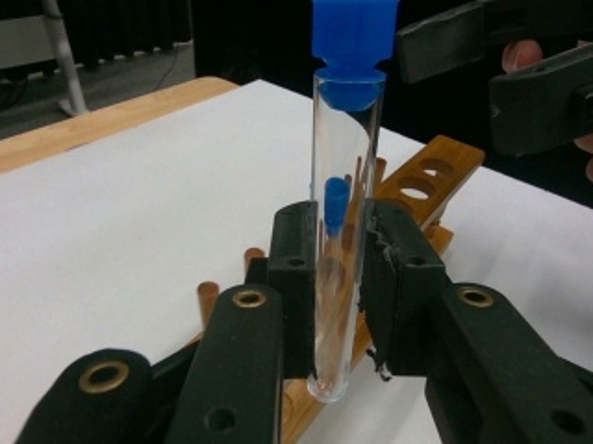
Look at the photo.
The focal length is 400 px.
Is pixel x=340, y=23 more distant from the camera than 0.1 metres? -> no
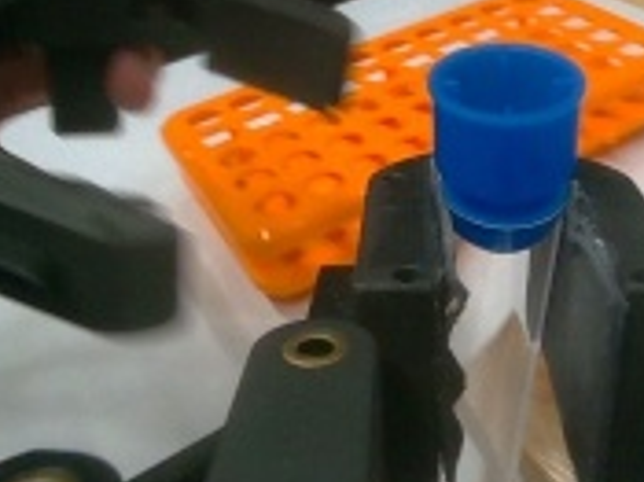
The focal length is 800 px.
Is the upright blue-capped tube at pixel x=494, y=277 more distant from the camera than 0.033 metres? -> yes
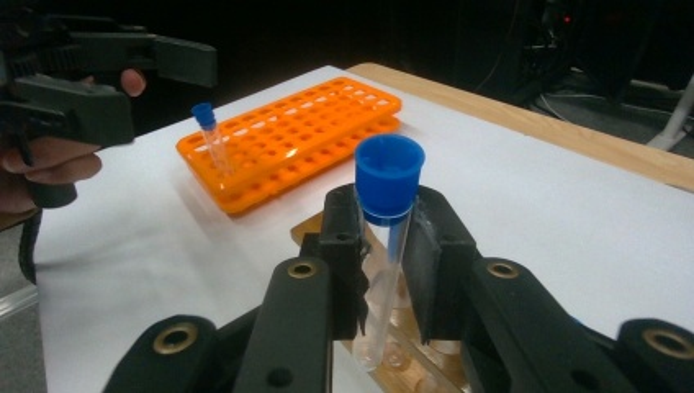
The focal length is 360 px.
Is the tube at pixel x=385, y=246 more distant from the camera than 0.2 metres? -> no
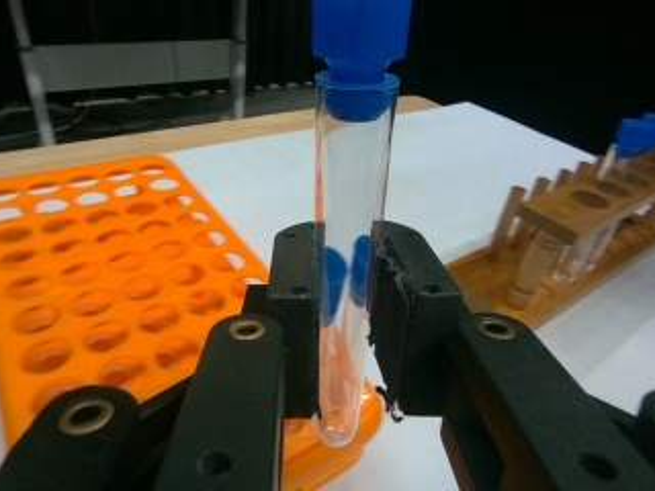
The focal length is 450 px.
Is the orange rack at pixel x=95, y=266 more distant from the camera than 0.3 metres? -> no
